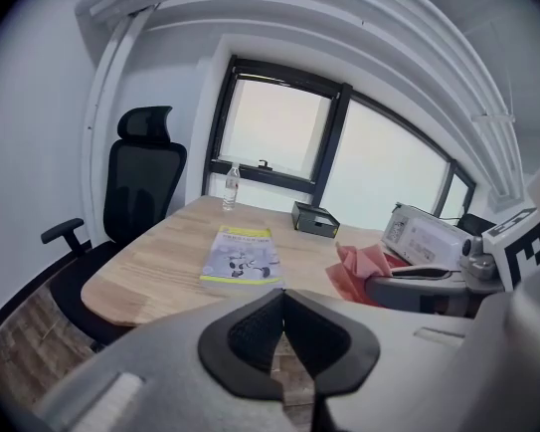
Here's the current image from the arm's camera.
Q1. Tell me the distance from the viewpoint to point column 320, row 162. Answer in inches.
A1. 44.2

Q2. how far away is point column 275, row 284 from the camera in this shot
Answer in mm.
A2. 317

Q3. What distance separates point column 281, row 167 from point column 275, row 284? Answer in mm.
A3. 1056

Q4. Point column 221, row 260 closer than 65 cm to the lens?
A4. Yes.

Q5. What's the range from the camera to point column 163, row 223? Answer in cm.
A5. 48.0

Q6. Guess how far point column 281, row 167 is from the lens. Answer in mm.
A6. 1211

